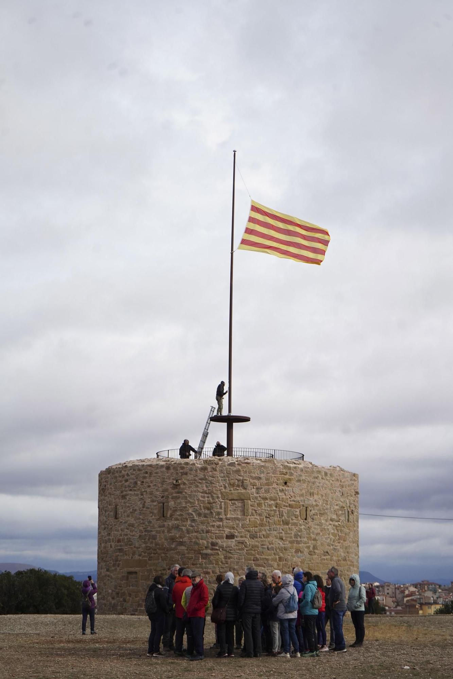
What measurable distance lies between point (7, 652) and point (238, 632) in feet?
12.7

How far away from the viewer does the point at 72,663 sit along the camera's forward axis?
12.6m

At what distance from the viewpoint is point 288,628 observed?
13.7 meters

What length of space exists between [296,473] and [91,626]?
297 inches

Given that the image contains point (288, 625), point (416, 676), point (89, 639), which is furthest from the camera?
point (89, 639)

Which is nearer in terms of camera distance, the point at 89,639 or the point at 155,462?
the point at 89,639

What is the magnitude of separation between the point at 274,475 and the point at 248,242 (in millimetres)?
6412

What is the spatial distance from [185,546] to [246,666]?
1020 centimetres

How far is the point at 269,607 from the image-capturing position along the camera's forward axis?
13719 millimetres

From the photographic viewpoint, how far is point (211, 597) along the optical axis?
21.4m

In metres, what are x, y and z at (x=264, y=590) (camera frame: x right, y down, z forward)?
(0.63, 4.12, 14.01)

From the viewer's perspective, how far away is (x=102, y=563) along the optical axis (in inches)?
957

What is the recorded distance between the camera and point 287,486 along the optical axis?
901 inches

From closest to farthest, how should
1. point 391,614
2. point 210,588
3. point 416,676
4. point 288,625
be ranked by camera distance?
point 416,676 → point 288,625 → point 210,588 → point 391,614

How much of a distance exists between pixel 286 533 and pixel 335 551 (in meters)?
1.84

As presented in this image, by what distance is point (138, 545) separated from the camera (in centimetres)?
2302

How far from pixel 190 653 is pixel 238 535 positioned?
8.80 m

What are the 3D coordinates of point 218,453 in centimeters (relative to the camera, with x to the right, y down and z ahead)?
(-22, 323, 2425)

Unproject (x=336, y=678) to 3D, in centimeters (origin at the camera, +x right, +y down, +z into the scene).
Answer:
(144, 444, 1116)

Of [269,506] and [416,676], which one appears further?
[269,506]

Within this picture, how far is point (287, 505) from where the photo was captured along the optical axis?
2273cm

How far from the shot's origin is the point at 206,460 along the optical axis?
22906 millimetres

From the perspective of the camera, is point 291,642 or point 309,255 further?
point 309,255
